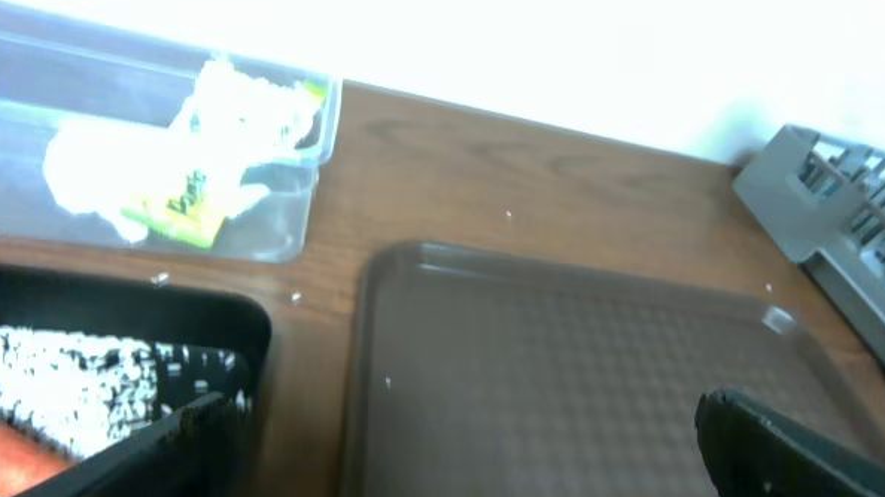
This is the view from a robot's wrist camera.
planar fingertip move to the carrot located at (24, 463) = 179 millimetres to the left, then 92 millimetres down
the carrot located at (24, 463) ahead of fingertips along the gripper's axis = 65 millimetres
